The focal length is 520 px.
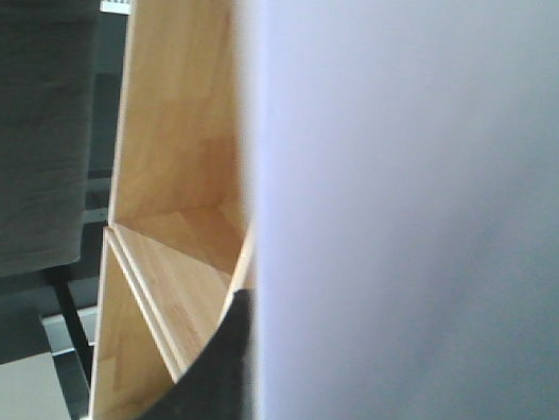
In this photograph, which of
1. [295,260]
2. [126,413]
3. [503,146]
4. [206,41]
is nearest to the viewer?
[503,146]

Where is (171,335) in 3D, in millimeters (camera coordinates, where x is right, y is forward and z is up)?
(-124, 600, -144)

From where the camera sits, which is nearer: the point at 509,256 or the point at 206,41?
the point at 509,256

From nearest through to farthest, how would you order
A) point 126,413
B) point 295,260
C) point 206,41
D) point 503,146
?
point 503,146 < point 295,260 < point 206,41 < point 126,413

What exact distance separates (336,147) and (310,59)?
0.03 meters

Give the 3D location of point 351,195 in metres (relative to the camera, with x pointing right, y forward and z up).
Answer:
(0.015, 0.111, 0.003)

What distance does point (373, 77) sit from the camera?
11.2cm

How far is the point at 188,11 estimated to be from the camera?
59.2 centimetres

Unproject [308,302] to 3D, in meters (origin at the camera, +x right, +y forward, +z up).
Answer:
(0.006, 0.116, -0.020)

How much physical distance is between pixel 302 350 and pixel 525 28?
0.07 m

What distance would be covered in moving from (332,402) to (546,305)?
4.7 centimetres

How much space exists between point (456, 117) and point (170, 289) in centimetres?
59.4

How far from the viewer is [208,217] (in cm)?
77.3

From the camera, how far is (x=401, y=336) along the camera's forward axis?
0.10 meters

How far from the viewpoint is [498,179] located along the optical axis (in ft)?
0.31

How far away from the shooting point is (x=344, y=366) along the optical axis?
104 millimetres

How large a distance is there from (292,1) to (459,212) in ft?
0.27

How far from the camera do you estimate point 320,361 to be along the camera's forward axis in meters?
0.11

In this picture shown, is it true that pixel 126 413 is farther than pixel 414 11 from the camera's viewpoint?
Yes

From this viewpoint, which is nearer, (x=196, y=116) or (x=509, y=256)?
(x=509, y=256)

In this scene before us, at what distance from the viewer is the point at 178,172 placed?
71.9 cm

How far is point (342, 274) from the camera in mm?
112

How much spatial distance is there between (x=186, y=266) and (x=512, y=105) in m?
0.62
